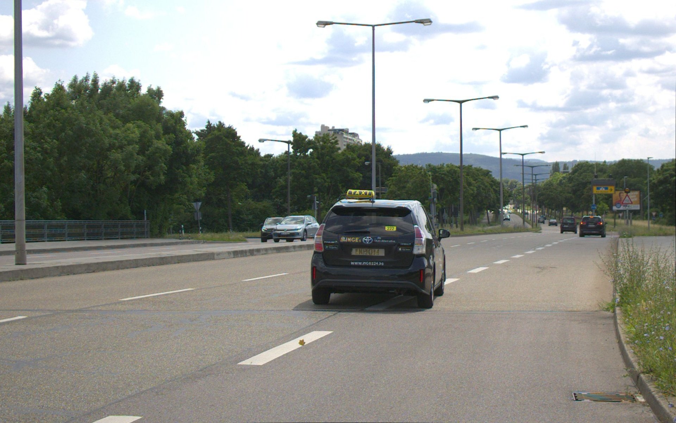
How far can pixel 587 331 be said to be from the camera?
14.5m

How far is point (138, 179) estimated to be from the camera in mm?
66070

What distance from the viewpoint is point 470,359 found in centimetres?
1202

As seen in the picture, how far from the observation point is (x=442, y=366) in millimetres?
11493

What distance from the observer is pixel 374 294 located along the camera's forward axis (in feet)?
55.3

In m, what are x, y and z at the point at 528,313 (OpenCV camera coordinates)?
(2.72, 1.49, 17.08)

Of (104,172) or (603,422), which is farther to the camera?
(104,172)

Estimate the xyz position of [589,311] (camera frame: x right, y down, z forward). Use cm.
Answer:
(369, 150, 1754)

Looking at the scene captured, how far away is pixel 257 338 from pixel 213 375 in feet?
9.04

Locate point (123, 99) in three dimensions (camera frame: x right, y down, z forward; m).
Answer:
(-12.41, -6.25, 70.40)

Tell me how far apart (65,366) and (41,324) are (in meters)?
3.48

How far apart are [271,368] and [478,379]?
1952 millimetres

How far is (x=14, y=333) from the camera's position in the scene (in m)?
13.3

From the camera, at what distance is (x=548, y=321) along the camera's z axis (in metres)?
15.8

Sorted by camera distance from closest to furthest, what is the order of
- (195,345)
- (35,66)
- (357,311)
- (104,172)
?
(195,345) → (357,311) → (35,66) → (104,172)

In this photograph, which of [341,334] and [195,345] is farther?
[341,334]

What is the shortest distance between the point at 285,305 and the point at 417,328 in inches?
122

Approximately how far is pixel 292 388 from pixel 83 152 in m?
56.2

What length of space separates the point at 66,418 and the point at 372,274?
319 inches

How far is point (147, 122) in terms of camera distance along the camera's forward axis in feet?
226

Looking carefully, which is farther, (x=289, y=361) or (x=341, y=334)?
(x=341, y=334)

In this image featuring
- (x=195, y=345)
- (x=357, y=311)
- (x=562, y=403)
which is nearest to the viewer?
(x=562, y=403)

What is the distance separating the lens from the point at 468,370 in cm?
1118
